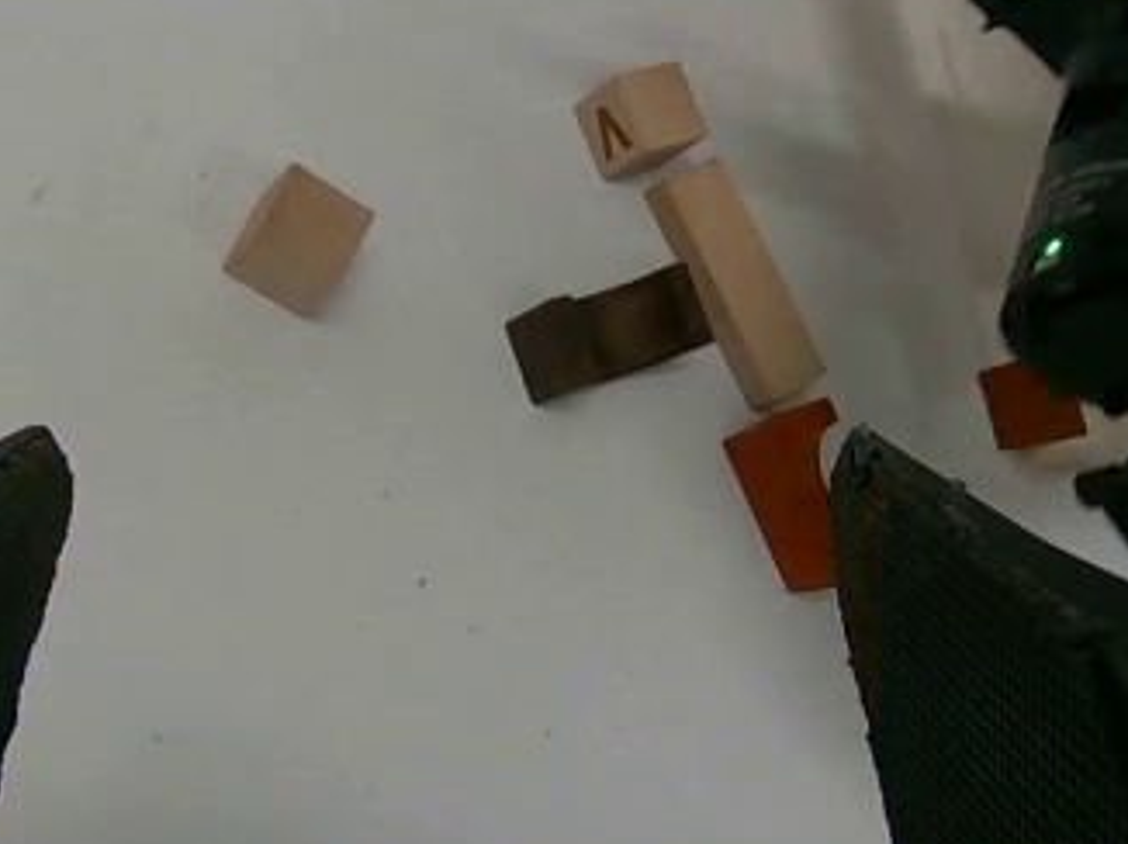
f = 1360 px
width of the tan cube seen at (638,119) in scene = 3.9 centimeters
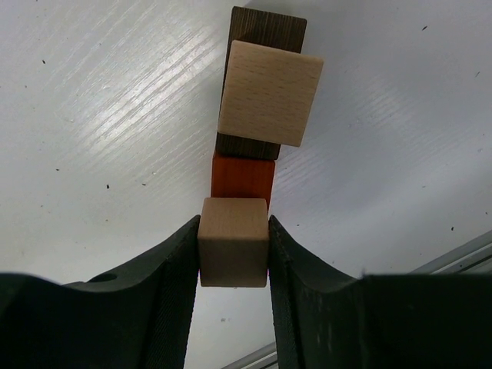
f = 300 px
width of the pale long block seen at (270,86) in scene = 2.9 centimeters
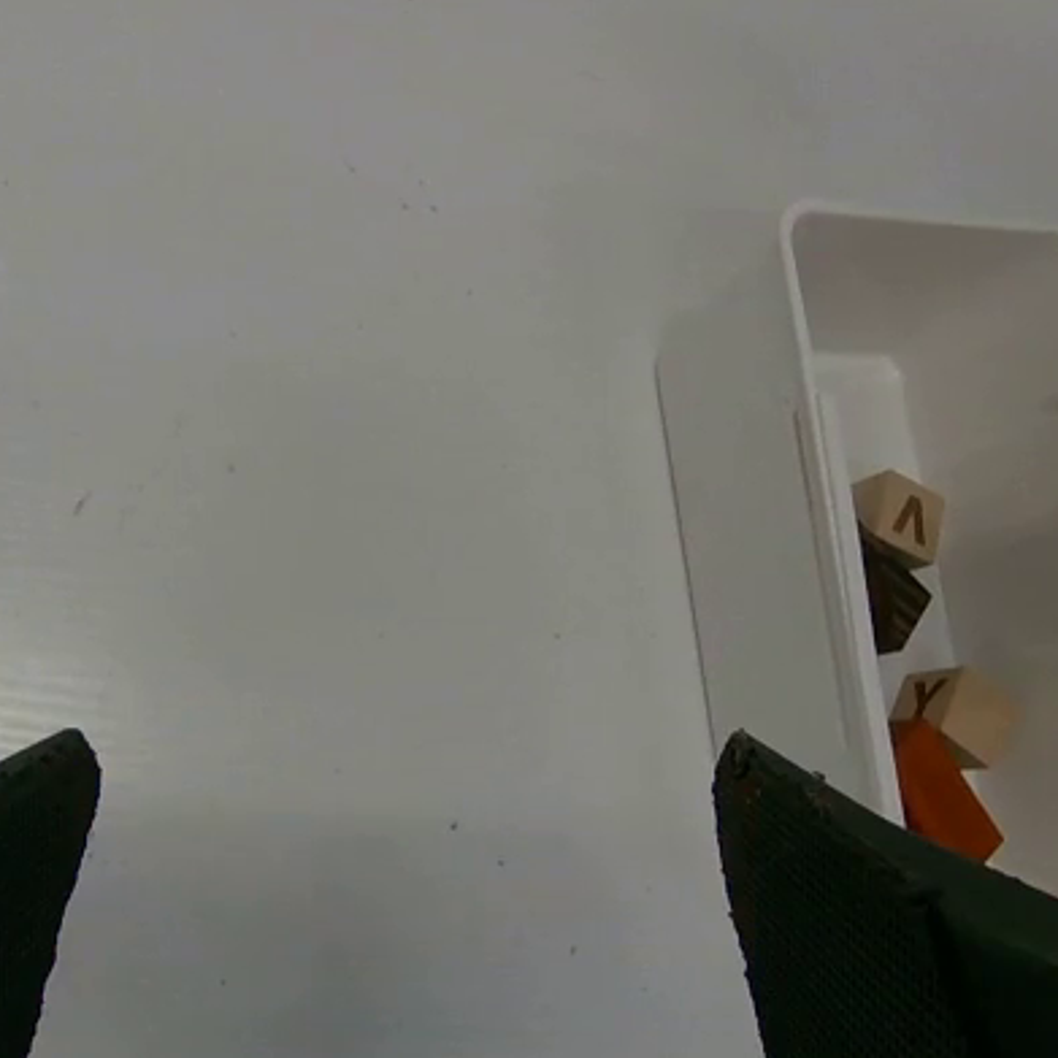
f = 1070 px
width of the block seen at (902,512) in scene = 3.9 centimeters
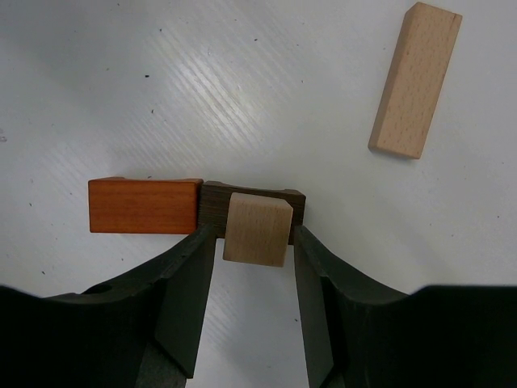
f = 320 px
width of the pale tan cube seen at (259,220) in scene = 3.0 centimeters
